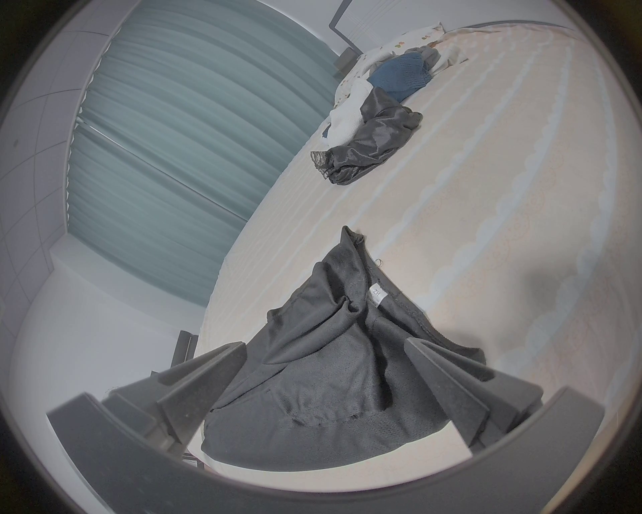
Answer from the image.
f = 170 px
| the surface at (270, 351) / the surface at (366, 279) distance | 16cm |
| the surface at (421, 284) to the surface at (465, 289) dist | 4cm |
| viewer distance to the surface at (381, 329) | 13cm |
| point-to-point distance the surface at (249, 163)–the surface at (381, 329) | 163cm |
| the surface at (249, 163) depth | 133cm |
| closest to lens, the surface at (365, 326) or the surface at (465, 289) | The surface at (465, 289) |
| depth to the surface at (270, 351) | 22cm |
